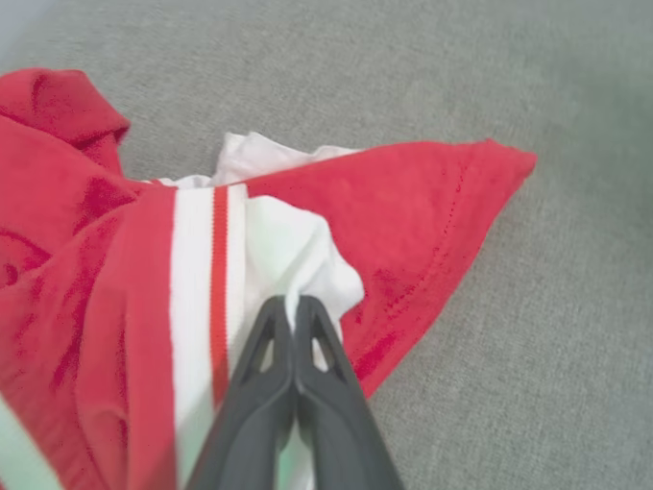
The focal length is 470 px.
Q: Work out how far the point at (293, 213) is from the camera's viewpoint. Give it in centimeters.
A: About 11 centimeters.
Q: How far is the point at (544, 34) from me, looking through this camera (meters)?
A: About 0.26 meters.
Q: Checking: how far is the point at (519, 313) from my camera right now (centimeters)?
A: About 19 centimeters.
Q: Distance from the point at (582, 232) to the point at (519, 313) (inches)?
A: About 2 inches.
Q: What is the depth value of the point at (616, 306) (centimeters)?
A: About 20 centimeters.
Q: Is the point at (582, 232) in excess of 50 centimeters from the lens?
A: No.
